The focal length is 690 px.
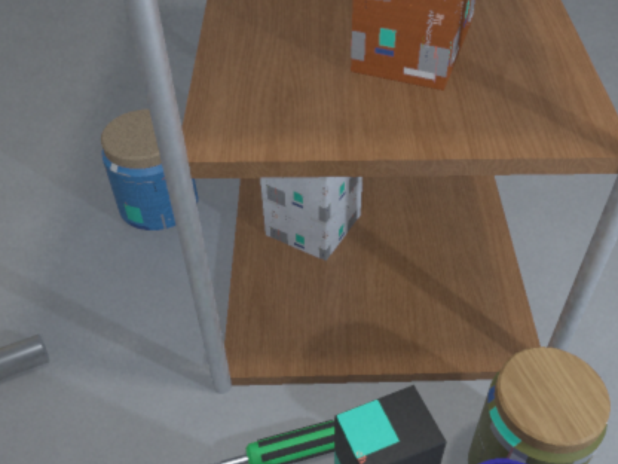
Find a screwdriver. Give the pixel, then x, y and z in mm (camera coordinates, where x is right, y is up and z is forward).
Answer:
[283,449], at (-20, -169, 537)

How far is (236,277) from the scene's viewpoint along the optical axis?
669mm

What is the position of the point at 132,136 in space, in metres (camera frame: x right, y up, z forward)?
(-0.170, 0.093, 0.681)

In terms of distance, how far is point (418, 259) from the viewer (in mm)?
680

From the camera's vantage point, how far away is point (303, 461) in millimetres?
554

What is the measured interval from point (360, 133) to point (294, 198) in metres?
0.215

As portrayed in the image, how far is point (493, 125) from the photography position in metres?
0.437

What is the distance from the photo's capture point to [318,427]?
1.796 ft

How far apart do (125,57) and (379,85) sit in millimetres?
587

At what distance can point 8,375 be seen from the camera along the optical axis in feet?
1.980

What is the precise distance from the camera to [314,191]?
620mm

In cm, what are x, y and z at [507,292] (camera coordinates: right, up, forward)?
(18.8, -5.7, 64.9)

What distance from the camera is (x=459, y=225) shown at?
2.332 feet

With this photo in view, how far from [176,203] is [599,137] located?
0.878ft
